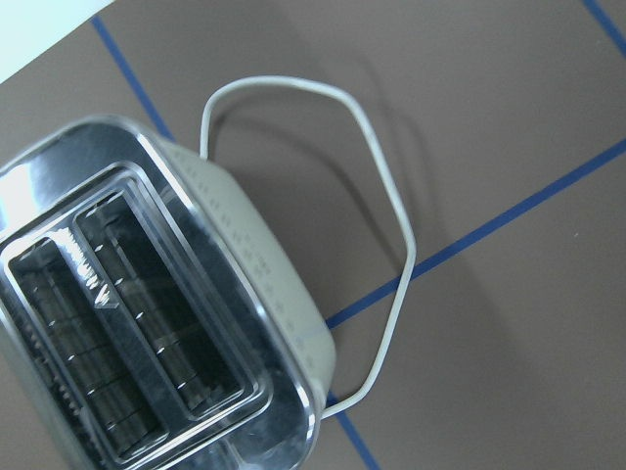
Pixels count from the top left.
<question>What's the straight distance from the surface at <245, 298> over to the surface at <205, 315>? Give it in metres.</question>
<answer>around 0.026 metres</answer>
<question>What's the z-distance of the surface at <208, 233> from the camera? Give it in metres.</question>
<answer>around 0.262 metres</answer>
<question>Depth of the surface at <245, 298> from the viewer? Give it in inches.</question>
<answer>around 10.1 inches</answer>
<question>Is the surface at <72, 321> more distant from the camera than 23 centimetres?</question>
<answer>yes</answer>
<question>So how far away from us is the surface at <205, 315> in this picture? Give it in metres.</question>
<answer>around 0.261 metres</answer>
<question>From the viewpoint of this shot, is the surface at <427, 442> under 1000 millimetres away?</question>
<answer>yes</answer>
